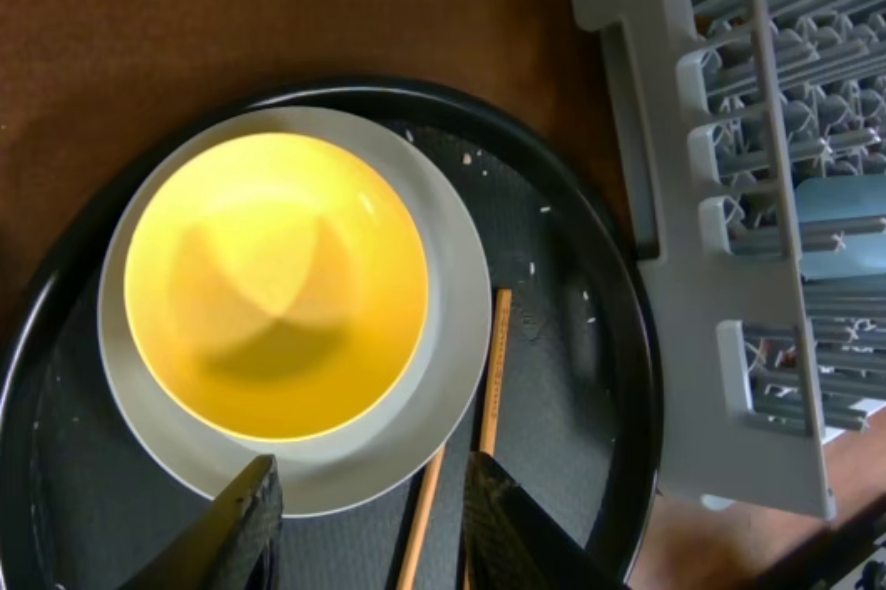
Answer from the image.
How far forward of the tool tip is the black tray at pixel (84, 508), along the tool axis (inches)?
3.6in

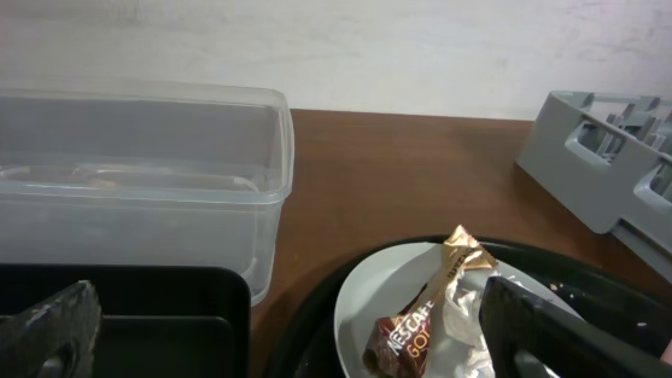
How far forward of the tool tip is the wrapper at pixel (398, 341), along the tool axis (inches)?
3.8in

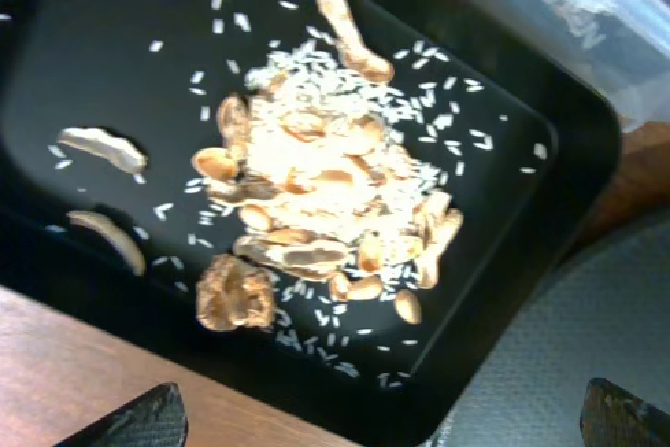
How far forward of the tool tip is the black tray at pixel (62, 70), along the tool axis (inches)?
5.3in

